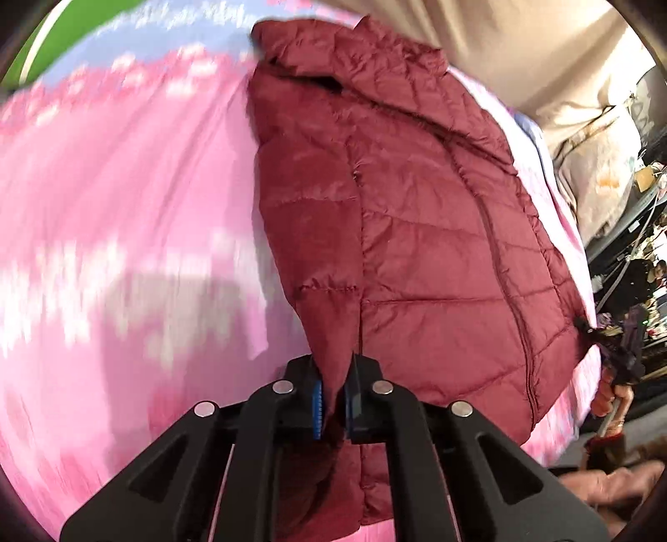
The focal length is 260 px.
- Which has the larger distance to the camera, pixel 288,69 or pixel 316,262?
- pixel 288,69
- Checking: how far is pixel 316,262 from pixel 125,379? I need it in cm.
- approx. 12.9 cm
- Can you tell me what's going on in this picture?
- A black gripper is at the edge of a quilted garment lying on a patterned sheet, while a hand holding another black device is visible at the right.
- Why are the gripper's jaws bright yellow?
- They aren't yellow; they're black.
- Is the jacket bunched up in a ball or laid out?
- Laid out, partly folded
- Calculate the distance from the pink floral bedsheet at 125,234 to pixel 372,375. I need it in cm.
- approx. 16.3 cm
